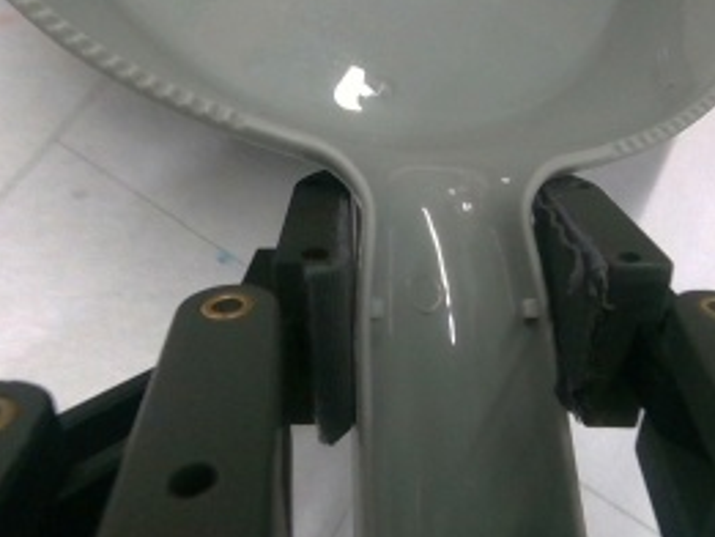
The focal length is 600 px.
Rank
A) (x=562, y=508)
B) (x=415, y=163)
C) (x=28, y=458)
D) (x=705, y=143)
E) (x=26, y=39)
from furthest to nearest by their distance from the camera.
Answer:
(x=705, y=143)
(x=26, y=39)
(x=415, y=163)
(x=562, y=508)
(x=28, y=458)

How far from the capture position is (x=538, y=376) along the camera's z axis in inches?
3.36

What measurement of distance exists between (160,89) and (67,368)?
6.1 cm

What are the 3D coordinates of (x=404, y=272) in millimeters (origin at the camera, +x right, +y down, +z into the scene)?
(7, 1, 93)

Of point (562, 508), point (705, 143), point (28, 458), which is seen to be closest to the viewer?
point (28, 458)

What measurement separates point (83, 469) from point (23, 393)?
10 mm

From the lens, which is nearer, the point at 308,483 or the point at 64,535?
the point at 64,535

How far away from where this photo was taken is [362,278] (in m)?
0.090

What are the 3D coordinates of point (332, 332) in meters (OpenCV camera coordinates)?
(-0.003, 0.009, 0.080)

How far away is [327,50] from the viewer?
0.395 ft

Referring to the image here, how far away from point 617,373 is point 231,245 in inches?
3.24

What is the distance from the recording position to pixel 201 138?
0.436 ft

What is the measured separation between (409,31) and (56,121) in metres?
0.076

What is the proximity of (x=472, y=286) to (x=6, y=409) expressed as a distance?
0.062 m

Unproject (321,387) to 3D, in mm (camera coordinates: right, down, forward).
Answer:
(-5, 16, 82)

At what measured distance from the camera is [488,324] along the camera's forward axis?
8.9 centimetres

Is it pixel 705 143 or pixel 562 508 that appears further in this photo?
pixel 705 143

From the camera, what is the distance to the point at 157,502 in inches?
2.02

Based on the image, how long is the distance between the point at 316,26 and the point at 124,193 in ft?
0.172

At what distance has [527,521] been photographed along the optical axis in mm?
76

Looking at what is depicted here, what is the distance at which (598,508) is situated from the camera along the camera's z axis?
129mm

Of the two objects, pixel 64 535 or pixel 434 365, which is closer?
pixel 64 535

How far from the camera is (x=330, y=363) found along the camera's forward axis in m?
0.081
